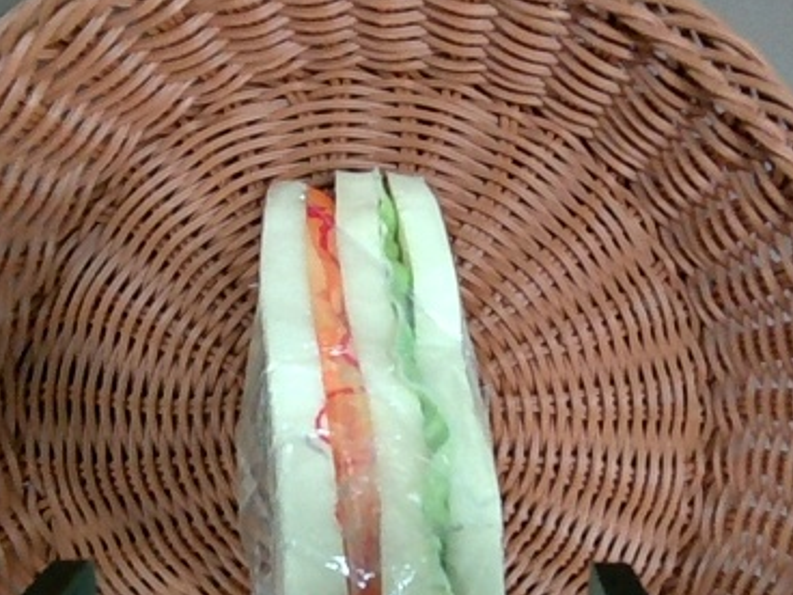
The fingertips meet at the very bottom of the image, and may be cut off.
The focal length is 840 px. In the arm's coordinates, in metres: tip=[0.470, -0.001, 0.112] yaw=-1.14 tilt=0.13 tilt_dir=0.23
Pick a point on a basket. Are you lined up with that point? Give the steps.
Basket: at (39, 300)
Spot straight below the gripper: (348, 580)
Gap right in the picture ≈ -0.101 m
Gap up in the picture ≈ 0.054 m
Picture right, in the arm's axes = (cos(yaw), sin(yaw)) = (cos(-1.14), sin(-1.14)) = (0.418, -0.909)
Picture up, in the arm's axes = (-sin(yaw), cos(yaw)) = (0.909, 0.418)
Move = gap right × picture right + gap up × picture up = -0.101 × (0.418, -0.909) + 0.054 × (0.909, 0.418) = (0.007, 0.114) m
New position = tip + move = (0.470, -0.001) + (0.007, 0.114) = (0.477, 0.113) m
Length of the move = √(0.007² + 0.114²) = 0.114 m
Lined up (within 0.02 m)? 0.114 ≥ 0.02, so no
